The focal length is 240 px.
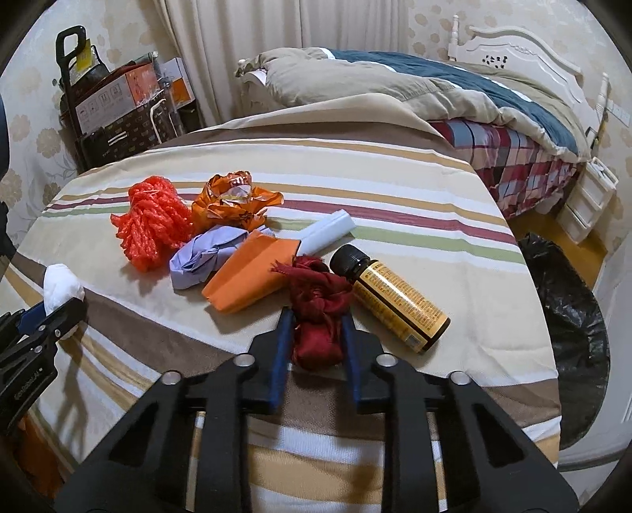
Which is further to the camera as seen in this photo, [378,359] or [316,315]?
[316,315]

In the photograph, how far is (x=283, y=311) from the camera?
4.43 inches

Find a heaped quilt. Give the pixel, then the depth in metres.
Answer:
(395, 91), 0.310 metres

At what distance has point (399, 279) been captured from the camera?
0.382ft

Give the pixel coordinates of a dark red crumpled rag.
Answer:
(318,311)

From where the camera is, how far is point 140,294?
138mm

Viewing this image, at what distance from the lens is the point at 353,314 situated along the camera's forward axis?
12.8cm

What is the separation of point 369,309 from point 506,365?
3.60 inches

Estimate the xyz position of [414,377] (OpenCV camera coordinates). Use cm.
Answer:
(3.1, 3.9, 6.7)

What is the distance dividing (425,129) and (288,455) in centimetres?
32.5

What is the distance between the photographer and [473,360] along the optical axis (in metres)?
0.103

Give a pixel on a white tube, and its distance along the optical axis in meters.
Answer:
(327, 231), 0.154 meters

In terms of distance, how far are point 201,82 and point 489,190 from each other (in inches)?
71.73

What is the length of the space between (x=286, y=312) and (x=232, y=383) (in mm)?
50

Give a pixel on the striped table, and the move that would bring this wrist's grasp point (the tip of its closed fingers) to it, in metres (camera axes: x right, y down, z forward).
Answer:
(395, 189), offset (0.065, -0.092, 0.065)

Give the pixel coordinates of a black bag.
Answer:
(569, 327)

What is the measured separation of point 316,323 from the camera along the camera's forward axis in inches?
4.31

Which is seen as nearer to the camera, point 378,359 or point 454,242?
point 378,359

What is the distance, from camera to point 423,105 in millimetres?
321

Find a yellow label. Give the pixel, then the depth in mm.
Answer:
[395,297], 110 mm

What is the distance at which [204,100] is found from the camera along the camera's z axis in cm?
136.8

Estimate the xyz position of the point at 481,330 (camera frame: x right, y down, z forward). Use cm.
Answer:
(9.5, 4.4, 11.3)
